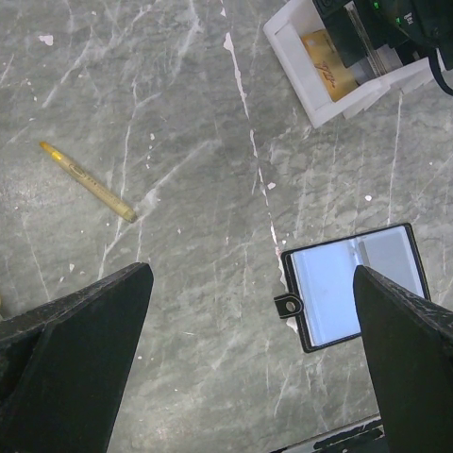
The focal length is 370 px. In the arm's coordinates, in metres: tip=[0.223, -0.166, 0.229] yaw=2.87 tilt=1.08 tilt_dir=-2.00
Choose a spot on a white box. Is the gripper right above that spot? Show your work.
White box: pixel (297, 19)
Spot straight below the gripper: (209, 288)
Gap right in the picture ≈ 0.076 m
Gap up in the picture ≈ 0.269 m
Picture right, in the arm's axes = (cos(yaw), sin(yaw)) = (cos(2.87), sin(2.87)) = (-0.963, 0.268)
Picture up, in the arm's axes = (-sin(yaw), cos(yaw)) = (-0.268, -0.963)
Move = gap right × picture right + gap up × picture up = 0.076 × (-0.963, 0.268) + 0.269 × (-0.268, -0.963) = (-0.145, -0.239) m
Goal = tip + move = (0.223, -0.166) + (-0.145, -0.239) = (0.078, -0.405) m
Length of the move = √((-0.145)² + (-0.239)²) = 0.280 m
Lined up (within 0.02 m)? 0.280 ≥ 0.02, so no
